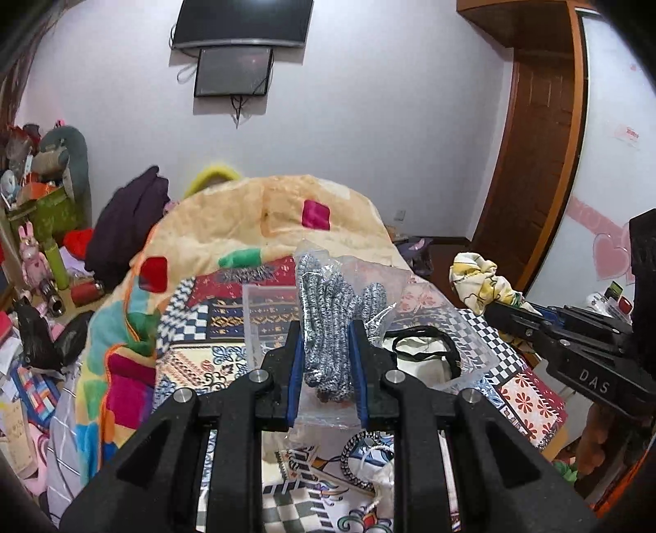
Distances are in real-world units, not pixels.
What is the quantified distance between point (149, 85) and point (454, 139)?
209.7 cm

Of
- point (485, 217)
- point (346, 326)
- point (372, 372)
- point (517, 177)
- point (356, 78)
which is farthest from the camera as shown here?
point (485, 217)

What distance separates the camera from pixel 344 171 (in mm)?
1525

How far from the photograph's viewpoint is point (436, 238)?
208.4 cm

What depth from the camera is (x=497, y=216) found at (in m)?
1.780

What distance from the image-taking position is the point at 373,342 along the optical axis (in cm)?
11.3

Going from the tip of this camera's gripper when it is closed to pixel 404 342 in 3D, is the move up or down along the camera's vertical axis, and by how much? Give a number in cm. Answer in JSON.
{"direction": "down", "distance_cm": 5.9}

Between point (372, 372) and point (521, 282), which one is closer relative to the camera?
point (372, 372)

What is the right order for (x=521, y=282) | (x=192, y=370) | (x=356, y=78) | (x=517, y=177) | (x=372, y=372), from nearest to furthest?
(x=372, y=372) → (x=192, y=370) → (x=521, y=282) → (x=356, y=78) → (x=517, y=177)

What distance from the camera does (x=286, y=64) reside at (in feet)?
3.453

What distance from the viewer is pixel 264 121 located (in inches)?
47.85

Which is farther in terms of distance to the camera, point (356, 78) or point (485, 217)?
point (485, 217)

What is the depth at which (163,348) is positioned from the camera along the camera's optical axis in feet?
0.857

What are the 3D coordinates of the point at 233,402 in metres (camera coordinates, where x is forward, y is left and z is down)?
(0.063, 0.028, 0.041)

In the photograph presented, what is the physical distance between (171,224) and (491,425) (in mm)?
748

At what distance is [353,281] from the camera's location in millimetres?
135

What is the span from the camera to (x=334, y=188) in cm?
78.5

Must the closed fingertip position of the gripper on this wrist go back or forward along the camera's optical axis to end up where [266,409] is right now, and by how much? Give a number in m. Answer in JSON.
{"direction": "back", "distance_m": 0.065}

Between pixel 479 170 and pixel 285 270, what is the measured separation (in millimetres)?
2111

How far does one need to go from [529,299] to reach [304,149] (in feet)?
5.085

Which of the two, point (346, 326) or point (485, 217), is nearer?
point (346, 326)

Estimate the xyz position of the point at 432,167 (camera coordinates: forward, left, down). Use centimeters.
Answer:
(167.5, -77.6, -73.0)

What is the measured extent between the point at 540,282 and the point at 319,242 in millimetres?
1198

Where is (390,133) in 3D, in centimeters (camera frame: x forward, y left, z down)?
(145.7, -40.5, -85.5)

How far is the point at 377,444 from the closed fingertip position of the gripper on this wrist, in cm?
16.4

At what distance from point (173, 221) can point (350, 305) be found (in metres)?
0.674

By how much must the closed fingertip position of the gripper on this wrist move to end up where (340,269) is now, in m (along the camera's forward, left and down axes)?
(0.009, -0.007, -0.032)
